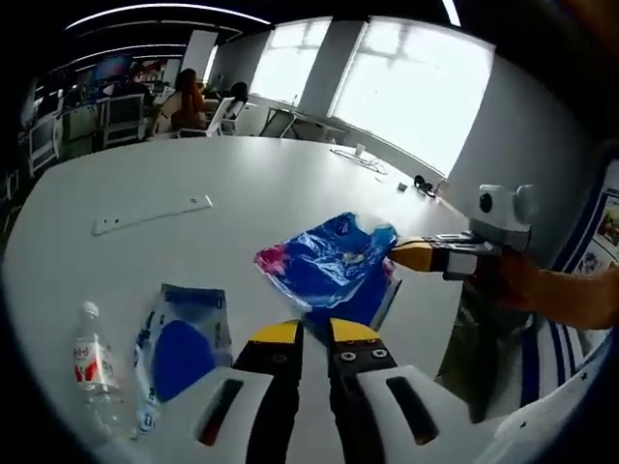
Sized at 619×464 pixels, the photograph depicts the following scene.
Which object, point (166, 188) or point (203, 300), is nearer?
point (203, 300)

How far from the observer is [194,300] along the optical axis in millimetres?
225

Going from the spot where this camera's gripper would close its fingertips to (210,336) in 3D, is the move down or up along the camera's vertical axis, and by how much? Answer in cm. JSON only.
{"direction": "down", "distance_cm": 8.3}

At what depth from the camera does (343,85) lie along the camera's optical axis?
88.39 inches

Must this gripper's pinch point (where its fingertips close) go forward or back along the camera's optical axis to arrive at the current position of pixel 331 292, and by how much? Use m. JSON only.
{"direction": "forward", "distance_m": 0.019}

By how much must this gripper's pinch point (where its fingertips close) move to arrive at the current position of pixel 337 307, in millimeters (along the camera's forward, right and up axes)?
(9, 18, -3)

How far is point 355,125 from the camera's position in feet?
7.649

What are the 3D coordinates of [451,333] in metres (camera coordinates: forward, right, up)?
(0.333, 0.300, -0.226)

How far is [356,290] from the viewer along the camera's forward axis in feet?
0.499

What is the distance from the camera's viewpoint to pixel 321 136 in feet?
7.295

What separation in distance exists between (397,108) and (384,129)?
30.6cm

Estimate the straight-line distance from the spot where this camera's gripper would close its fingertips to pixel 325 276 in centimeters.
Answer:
3.6

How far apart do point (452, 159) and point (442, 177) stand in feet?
0.769

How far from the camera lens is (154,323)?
0.181 m

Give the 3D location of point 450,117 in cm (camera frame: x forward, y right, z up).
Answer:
(153.4, 140.8, 117.6)

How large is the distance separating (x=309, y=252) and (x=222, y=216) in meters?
0.312

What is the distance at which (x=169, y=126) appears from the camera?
54.25 inches

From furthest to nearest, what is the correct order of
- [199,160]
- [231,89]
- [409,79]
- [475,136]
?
[231,89] > [409,79] > [475,136] > [199,160]

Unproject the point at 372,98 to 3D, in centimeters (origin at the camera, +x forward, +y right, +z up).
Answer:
(206.6, 71.5, 163.5)

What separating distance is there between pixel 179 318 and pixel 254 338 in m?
0.203

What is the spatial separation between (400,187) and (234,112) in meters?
2.270

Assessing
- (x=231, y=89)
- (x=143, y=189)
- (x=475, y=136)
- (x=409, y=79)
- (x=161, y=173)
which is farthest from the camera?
(x=231, y=89)

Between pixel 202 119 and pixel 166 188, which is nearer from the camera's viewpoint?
pixel 166 188

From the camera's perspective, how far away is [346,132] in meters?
2.374

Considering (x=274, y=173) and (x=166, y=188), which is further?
(x=274, y=173)

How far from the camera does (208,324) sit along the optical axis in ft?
0.707

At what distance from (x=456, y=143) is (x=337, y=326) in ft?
7.440
